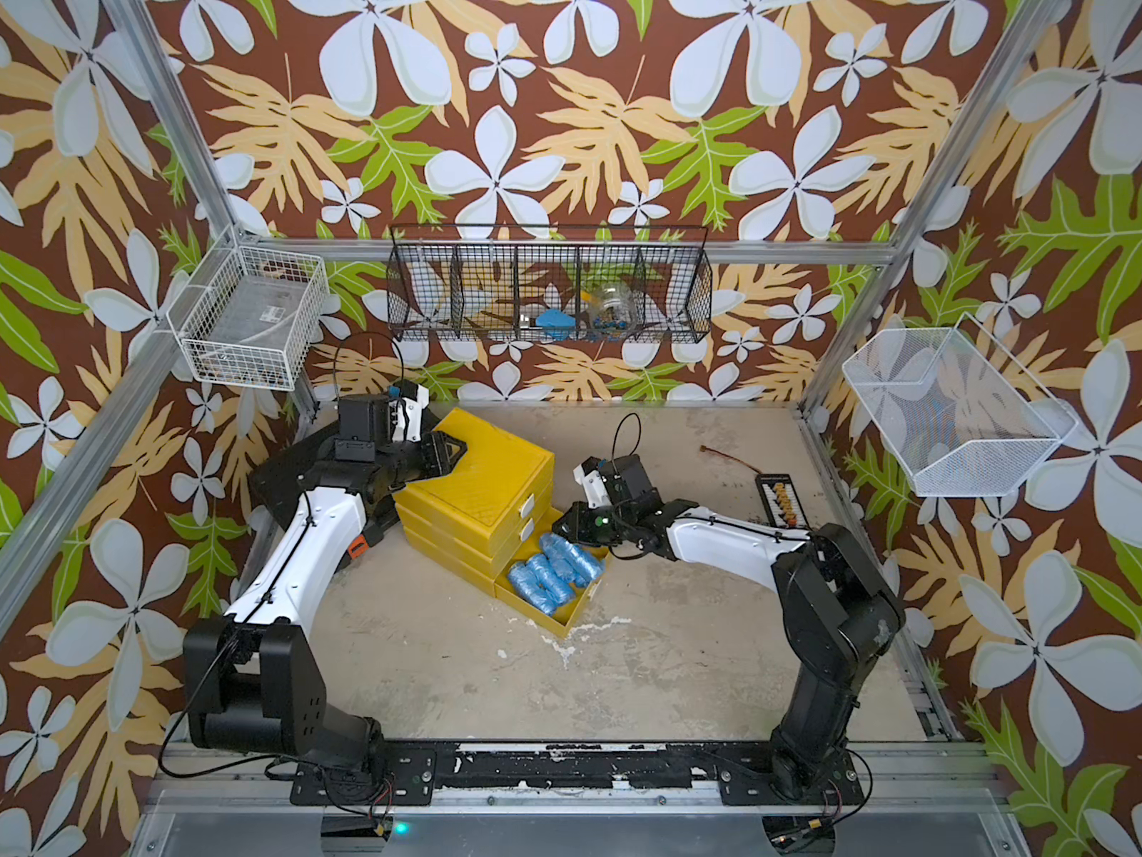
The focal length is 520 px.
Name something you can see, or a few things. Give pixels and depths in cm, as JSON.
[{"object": "red black wire", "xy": [703, 448], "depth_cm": 115.4}, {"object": "white mesh basket", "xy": [918, 384], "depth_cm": 91.3}, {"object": "white wire basket", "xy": [245, 313], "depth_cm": 87.1}, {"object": "black plastic tool case", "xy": [380, 489], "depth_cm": 64.1}, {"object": "black wire basket", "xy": [486, 281], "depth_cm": 98.2}, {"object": "black base rail", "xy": [644, 773], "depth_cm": 76.7}]
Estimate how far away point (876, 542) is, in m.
1.059
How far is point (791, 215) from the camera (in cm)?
92.1
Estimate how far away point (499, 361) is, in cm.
118.2
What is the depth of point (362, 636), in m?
0.893
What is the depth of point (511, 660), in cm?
86.7
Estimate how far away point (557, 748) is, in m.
0.786
